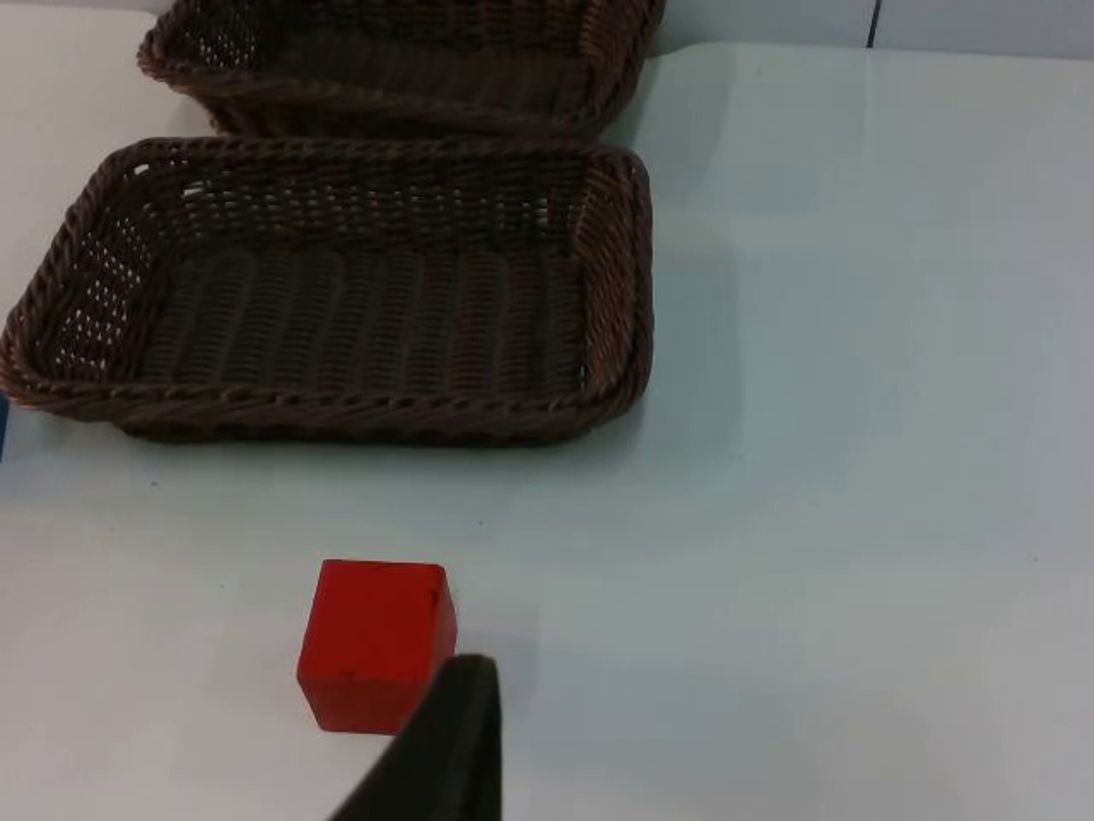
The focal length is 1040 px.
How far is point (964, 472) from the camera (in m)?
0.48
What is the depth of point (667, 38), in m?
0.73
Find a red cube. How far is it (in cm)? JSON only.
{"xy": [382, 625], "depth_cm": 38.3}
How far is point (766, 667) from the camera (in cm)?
42.0
